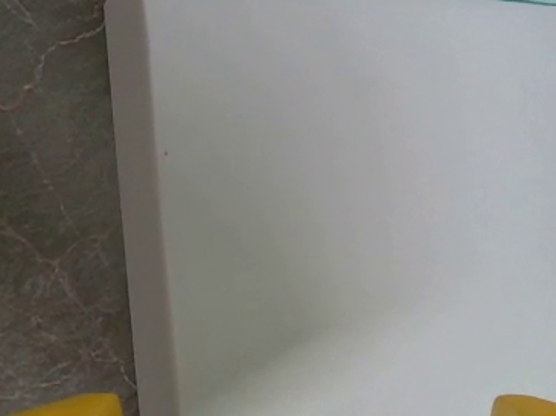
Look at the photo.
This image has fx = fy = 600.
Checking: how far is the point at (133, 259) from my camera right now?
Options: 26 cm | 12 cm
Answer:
12 cm
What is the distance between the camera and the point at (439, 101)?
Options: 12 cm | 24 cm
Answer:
12 cm
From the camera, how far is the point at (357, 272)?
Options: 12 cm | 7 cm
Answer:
12 cm
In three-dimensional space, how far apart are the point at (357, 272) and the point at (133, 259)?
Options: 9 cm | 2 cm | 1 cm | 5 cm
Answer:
5 cm
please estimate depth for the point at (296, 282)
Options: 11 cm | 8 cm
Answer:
11 cm
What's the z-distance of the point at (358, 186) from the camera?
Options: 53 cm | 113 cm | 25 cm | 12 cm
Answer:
12 cm
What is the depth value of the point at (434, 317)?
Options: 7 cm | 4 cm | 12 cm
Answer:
12 cm
